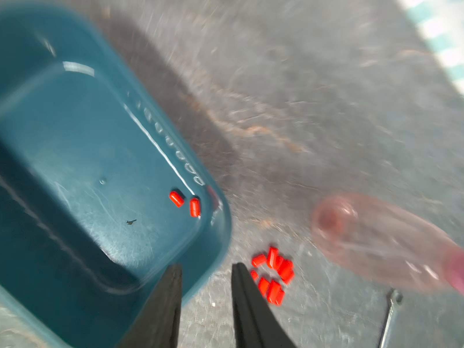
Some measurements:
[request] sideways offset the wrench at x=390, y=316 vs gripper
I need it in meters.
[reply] 0.276 m right
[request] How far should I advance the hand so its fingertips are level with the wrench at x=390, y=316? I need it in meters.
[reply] 0.109 m
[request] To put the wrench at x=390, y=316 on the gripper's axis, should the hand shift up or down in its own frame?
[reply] down
